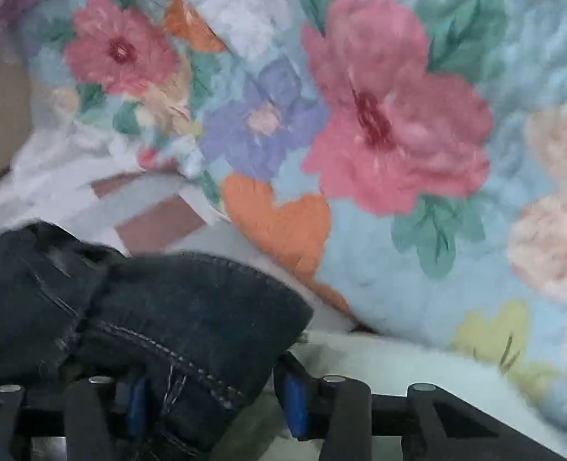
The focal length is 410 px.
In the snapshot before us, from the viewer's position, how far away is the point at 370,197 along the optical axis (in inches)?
10.02

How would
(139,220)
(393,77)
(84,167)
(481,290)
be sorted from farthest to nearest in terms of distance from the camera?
(84,167), (139,220), (393,77), (481,290)

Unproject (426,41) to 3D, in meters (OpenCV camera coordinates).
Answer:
(0.081, -0.103, 0.200)

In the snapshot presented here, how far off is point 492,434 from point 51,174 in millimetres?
535

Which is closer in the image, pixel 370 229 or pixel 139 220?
pixel 370 229

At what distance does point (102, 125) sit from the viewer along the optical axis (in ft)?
1.659

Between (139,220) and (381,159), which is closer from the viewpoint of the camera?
(381,159)

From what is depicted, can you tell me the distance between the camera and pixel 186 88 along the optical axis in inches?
20.28

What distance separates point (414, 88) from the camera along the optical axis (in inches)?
8.70

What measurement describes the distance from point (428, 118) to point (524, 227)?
3.20 inches

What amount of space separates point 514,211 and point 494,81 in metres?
0.066

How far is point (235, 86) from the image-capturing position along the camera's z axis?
1.348 ft

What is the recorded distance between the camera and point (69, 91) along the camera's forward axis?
1.635ft

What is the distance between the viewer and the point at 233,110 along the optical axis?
1.301 ft

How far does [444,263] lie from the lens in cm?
21.0

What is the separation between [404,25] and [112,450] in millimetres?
232

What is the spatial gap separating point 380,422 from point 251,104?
350 millimetres

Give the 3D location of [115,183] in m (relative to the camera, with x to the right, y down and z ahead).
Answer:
(-0.181, -0.054, 0.423)

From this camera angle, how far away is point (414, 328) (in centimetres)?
20.5

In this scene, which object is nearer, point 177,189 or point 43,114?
point 177,189

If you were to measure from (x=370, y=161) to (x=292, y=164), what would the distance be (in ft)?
0.220

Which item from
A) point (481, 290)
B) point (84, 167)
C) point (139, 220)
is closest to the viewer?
point (481, 290)

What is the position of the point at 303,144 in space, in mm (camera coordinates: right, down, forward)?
(17, -68, 324)
